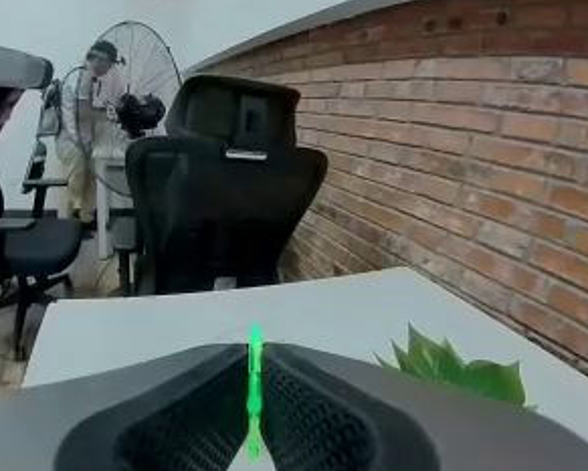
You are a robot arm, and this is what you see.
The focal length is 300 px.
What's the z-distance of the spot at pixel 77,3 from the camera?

178.4 cm

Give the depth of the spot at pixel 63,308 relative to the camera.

41.6 cm

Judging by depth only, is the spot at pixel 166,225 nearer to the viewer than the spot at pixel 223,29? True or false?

True

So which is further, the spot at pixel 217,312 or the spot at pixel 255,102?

The spot at pixel 255,102

